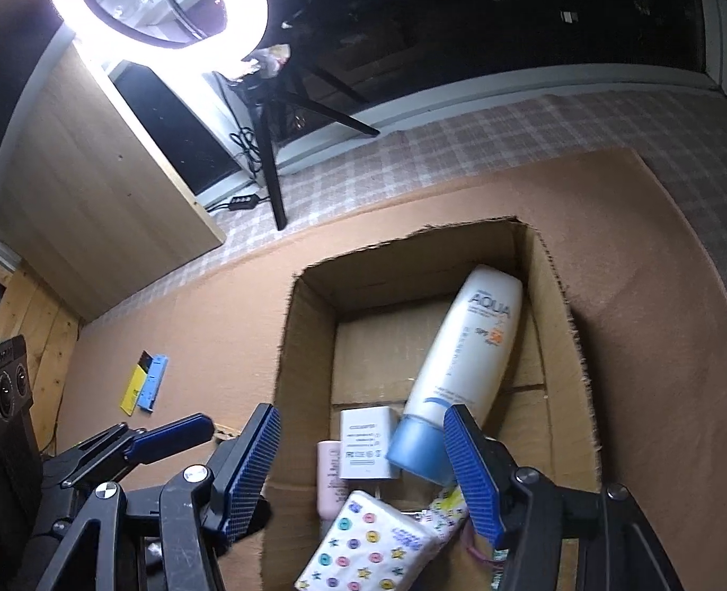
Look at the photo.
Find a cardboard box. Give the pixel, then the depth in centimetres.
(566, 382), 14 centimeters
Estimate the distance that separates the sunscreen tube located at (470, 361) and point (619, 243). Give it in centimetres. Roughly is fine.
17 centimeters
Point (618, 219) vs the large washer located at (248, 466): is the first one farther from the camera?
Not found
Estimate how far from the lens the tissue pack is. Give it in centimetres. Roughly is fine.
13 centimeters
